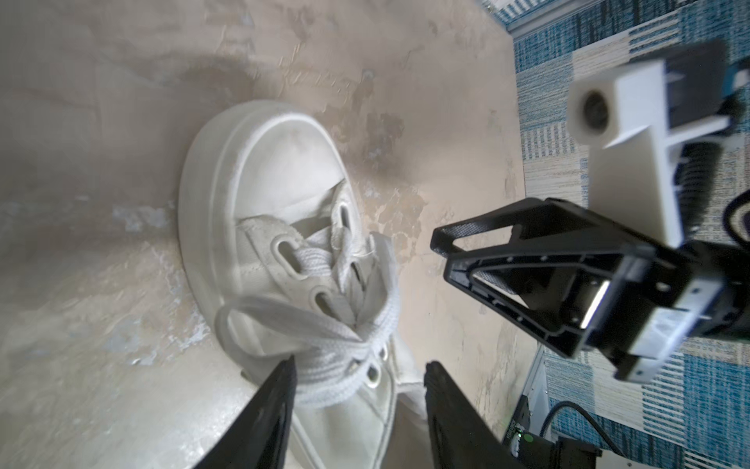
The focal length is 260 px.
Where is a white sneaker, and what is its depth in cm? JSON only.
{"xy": [279, 170], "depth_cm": 12.6}
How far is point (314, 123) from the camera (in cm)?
14.4
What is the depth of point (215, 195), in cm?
11.8
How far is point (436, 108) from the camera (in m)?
0.33
